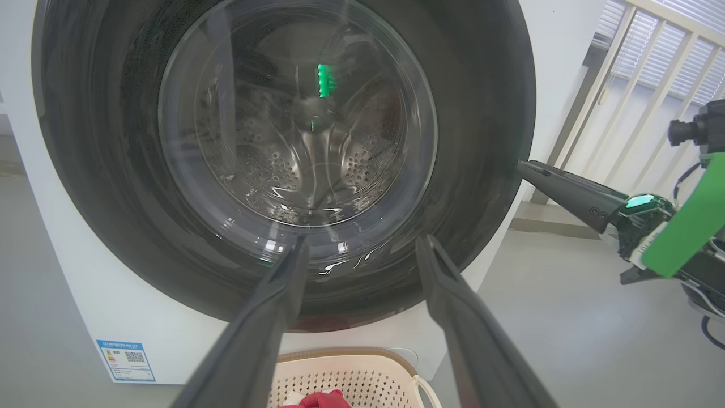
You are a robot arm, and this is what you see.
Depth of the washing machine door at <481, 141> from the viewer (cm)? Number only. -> 29.0
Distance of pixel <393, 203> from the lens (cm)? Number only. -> 36.8
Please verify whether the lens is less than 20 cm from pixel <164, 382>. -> No
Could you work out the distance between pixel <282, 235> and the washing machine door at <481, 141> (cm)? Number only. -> 27.8
